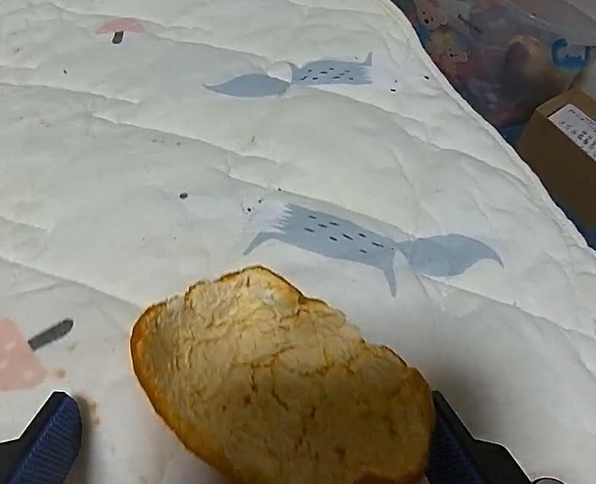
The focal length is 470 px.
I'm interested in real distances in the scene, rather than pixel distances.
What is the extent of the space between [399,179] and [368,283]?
56 millimetres

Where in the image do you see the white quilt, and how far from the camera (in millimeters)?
[16,136], 169 millimeters

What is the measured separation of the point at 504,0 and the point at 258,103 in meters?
0.675

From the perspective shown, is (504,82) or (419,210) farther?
(504,82)

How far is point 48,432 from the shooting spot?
0.084m

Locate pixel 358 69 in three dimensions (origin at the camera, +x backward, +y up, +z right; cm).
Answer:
(-23.4, 9.1, 3.3)

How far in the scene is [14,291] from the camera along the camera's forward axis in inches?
4.89

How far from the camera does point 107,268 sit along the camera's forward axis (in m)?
0.136

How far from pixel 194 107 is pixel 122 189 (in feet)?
0.189

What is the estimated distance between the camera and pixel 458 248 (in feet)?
0.546

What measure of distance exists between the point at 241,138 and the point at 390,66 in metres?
0.108

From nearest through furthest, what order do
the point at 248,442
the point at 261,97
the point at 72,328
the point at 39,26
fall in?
1. the point at 248,442
2. the point at 72,328
3. the point at 261,97
4. the point at 39,26

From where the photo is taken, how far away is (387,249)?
0.160 m

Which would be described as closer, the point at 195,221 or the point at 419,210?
the point at 195,221

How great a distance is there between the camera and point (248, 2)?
26.4cm

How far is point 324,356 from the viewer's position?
0.108m

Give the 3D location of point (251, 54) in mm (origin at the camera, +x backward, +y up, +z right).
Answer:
(-232, 100, -23)

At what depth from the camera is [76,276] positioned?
13.2cm
